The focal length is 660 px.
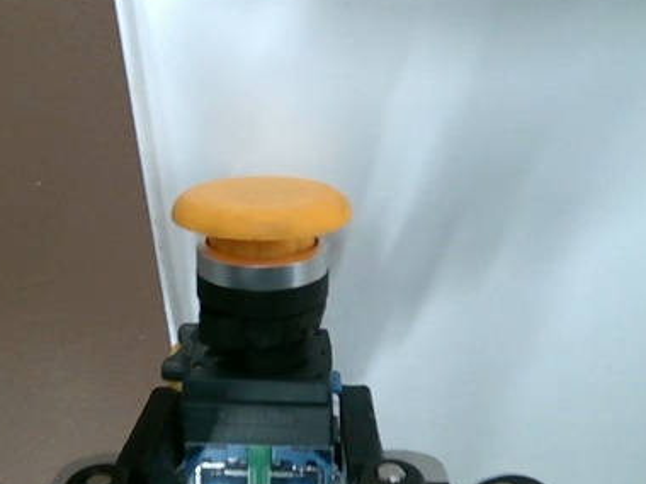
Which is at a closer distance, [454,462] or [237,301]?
[237,301]

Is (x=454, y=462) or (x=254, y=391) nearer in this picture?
(x=254, y=391)

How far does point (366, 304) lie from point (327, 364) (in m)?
0.11

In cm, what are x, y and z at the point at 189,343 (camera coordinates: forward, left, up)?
(15.7, 3.2, -2.4)

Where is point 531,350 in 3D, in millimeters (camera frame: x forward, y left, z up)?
(262, -81, -42)

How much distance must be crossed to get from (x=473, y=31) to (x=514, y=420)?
0.500 ft

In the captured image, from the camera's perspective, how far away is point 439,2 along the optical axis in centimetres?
22.6

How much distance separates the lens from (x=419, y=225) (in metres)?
0.25

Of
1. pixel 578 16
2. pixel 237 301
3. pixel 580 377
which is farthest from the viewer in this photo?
pixel 580 377

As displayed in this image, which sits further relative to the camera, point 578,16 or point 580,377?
point 580,377

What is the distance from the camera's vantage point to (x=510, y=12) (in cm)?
22.2

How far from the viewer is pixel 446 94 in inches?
9.19

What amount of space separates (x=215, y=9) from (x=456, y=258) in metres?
0.13

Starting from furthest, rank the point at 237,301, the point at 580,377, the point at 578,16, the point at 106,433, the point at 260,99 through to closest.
1. the point at 106,433
2. the point at 580,377
3. the point at 260,99
4. the point at 578,16
5. the point at 237,301

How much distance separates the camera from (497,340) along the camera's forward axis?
0.26 m

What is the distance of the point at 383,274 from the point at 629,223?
0.303ft

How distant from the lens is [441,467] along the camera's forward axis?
131 mm

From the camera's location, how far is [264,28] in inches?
9.42

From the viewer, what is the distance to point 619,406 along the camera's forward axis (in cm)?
27.1

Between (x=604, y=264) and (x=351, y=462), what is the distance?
160 millimetres

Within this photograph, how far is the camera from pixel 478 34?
22.6 centimetres

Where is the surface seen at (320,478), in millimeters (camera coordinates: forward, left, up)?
(148, 1, -51)

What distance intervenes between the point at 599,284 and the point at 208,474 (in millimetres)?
169
